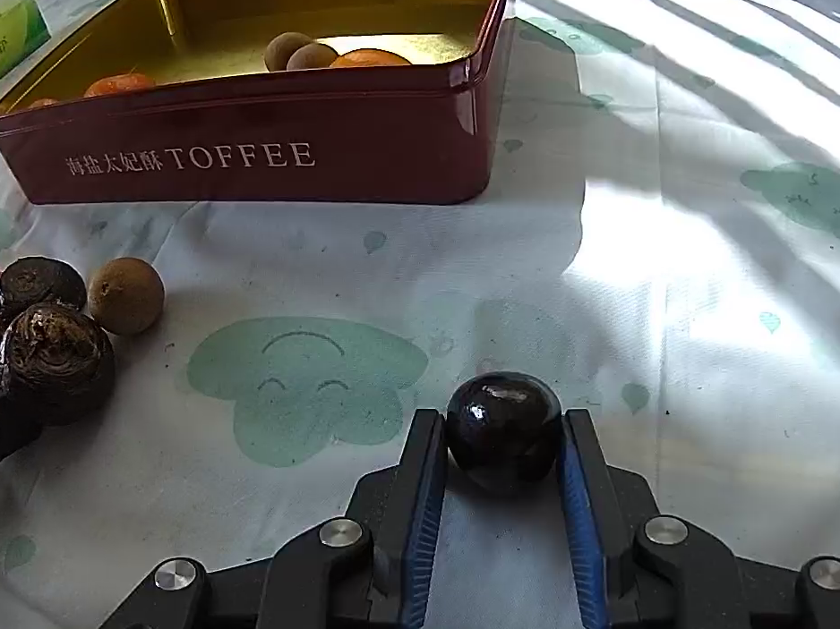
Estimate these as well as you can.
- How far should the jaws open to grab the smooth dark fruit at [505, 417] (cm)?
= 2.4
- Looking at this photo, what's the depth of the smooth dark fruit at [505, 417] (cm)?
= 10.8
